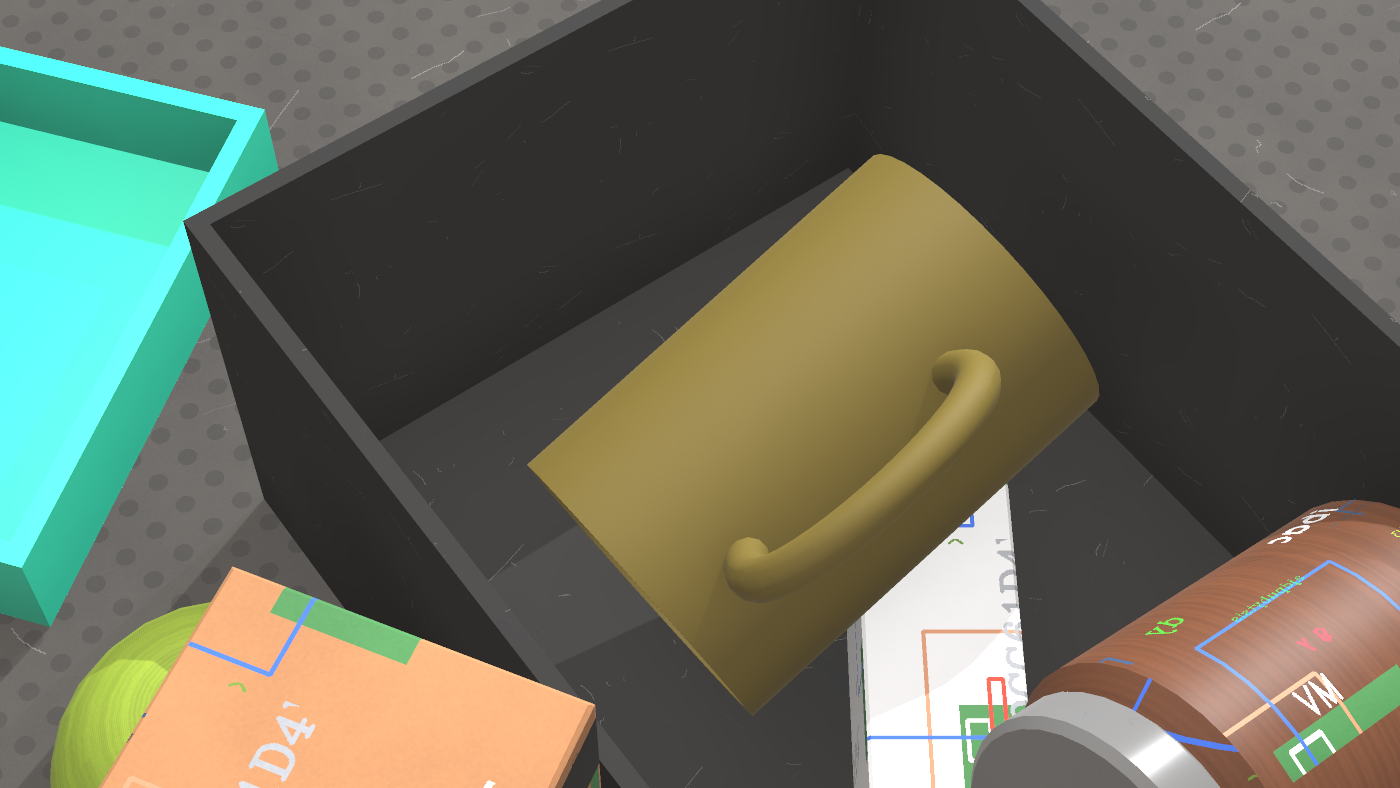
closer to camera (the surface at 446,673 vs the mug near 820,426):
the surface at 446,673
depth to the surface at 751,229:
66.2 cm
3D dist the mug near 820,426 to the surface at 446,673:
16.9 cm
